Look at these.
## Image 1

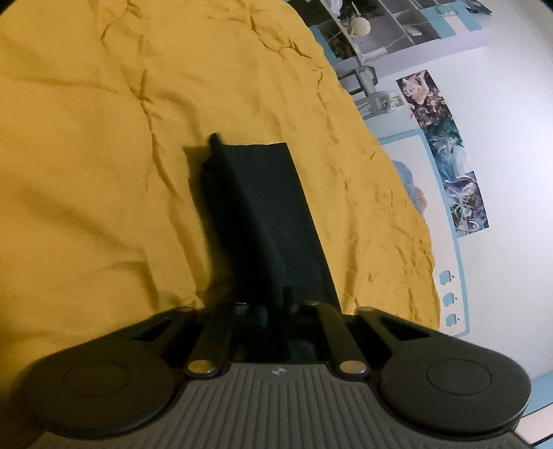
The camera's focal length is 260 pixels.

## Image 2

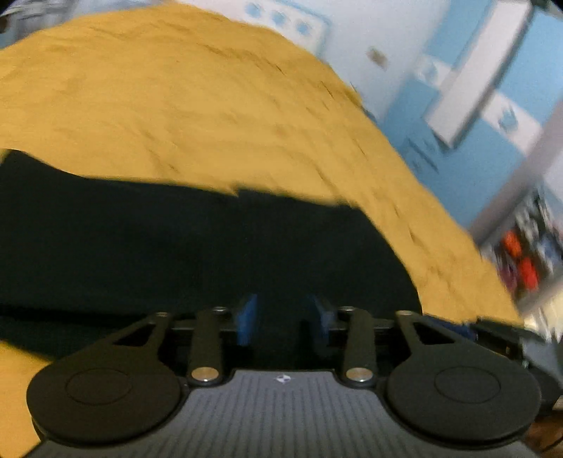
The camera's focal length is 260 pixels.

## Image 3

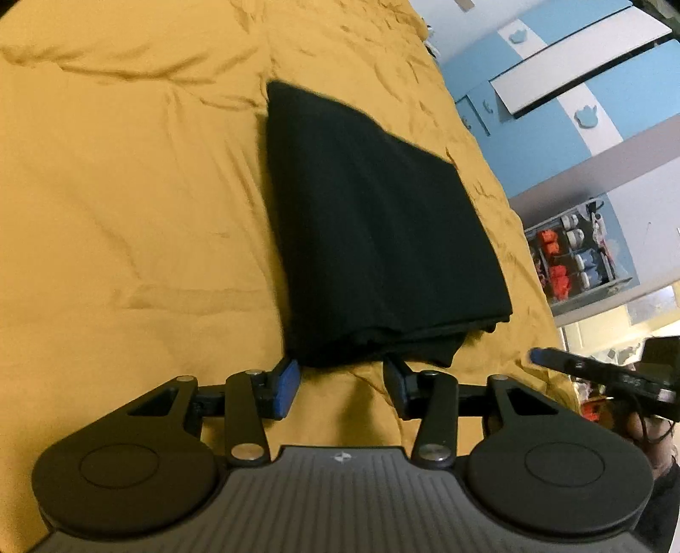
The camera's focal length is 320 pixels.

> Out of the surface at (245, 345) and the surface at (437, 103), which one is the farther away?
the surface at (437, 103)
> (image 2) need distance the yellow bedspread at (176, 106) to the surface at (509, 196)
65.7 in
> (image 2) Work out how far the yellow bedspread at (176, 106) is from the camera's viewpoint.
16.5 in
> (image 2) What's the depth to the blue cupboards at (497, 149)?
41.6 in
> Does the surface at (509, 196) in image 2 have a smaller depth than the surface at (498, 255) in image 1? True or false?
true
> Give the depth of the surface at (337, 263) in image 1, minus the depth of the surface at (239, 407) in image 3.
8.2 in
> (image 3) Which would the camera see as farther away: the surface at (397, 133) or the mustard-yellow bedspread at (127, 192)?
the surface at (397, 133)
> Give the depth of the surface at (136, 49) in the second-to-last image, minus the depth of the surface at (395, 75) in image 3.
6.6 in
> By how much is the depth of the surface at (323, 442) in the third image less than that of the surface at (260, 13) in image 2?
42.3 in
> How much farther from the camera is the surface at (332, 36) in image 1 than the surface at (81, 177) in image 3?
51.6 in
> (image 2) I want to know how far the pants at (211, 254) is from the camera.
7.6 in
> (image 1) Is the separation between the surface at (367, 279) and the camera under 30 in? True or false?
true
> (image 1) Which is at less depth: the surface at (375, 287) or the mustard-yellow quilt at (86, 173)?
the mustard-yellow quilt at (86, 173)
